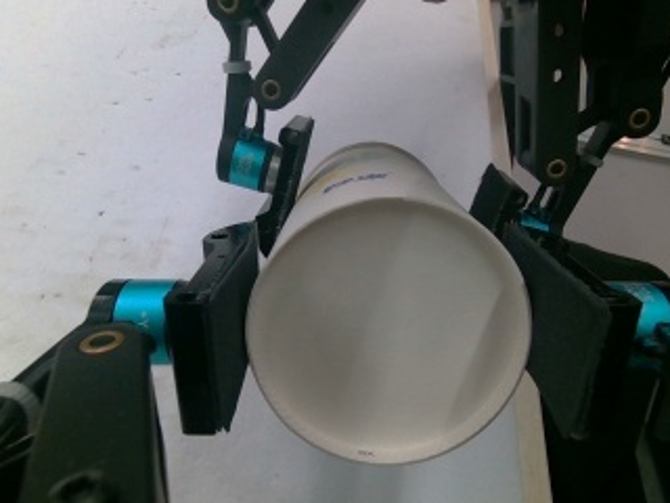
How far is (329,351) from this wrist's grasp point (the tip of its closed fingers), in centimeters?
3.5

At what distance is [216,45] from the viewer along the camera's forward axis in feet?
0.99

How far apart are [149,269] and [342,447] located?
155 millimetres

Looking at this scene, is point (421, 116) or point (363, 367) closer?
point (363, 367)

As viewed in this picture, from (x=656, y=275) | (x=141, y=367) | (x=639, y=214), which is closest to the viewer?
(x=141, y=367)

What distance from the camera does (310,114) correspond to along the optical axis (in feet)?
0.89

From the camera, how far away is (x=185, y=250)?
8.50 inches

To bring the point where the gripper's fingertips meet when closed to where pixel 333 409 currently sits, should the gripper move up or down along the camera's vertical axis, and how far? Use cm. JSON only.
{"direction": "down", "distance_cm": 2.2}

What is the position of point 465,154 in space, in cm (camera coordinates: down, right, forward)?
(-5.6, 7.5, 25.9)

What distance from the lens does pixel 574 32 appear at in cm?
10.7

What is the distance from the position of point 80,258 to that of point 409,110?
0.20 m

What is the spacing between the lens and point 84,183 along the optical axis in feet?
0.77

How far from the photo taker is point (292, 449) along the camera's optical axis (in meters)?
0.17

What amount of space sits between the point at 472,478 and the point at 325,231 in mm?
138

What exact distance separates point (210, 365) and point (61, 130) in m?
0.24

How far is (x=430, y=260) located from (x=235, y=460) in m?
0.13

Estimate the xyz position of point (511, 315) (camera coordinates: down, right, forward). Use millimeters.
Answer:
(11, 31, 80)

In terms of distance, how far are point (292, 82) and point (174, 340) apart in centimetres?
7.2

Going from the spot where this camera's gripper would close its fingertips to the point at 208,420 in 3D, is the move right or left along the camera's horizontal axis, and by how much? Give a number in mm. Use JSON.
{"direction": "left", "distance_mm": 33}

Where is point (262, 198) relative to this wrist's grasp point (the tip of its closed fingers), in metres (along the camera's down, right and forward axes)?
(-0.035, -0.048, 0.121)

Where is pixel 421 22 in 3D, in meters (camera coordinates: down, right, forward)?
(-0.168, 0.064, 0.330)

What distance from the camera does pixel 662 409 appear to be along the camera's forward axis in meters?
0.07

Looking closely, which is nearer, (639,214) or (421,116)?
(421,116)

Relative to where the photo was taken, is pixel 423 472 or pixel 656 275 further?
pixel 656 275

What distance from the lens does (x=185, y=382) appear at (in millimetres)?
78

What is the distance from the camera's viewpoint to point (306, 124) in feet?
0.46

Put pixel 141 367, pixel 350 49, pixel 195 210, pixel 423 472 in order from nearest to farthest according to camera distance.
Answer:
pixel 141 367 < pixel 423 472 < pixel 195 210 < pixel 350 49
